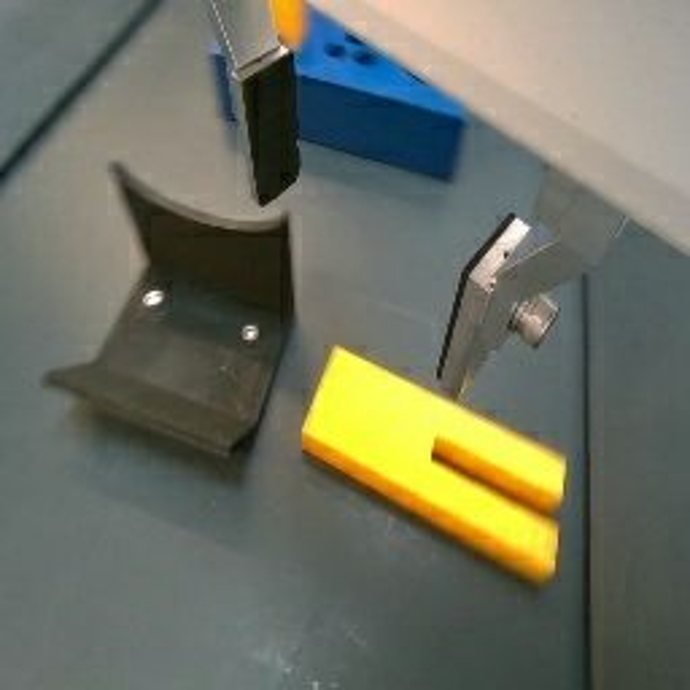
depth of pixel column 111, row 354
In millimetres, please. 287 millimeters.
depth of pixel column 33, row 324
In millimetres, please. 305 millimeters.
depth of pixel column 508, row 462
In millimetres, please. 247 millimeters.
depth of pixel column 548, row 526
In millimetres, please. 232 millimeters.
depth of pixel column 76, row 505
In millimetres, please. 251 millimeters.
